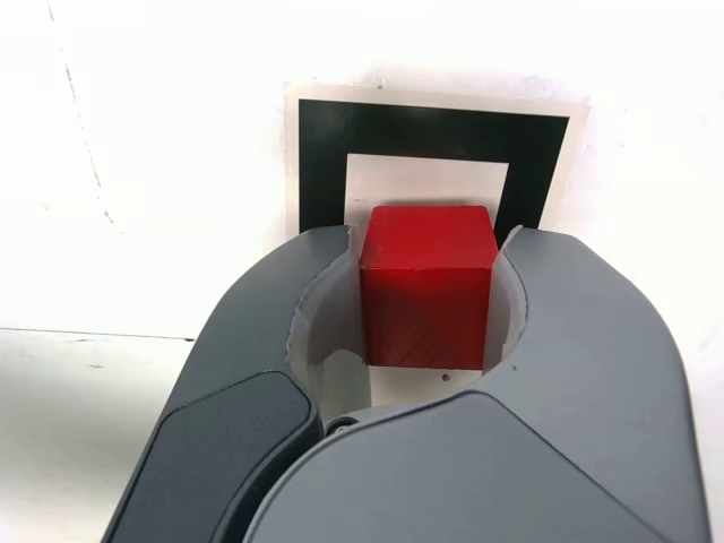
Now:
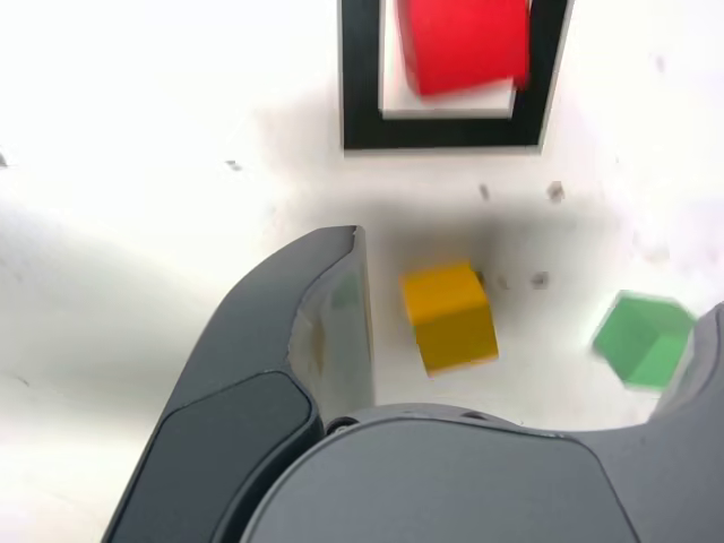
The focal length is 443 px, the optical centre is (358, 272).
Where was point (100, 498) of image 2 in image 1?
out of view
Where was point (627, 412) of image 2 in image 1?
out of view
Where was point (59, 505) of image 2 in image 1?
out of view
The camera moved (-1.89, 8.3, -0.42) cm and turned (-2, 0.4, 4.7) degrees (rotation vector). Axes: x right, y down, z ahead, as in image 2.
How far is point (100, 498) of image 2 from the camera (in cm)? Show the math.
Same point in image 1: out of view, so can't triangulate
Depth ~ 35.1 cm
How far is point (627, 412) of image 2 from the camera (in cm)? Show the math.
Same point in image 1: out of view, so can't triangulate
Depth ~ 32.8 cm
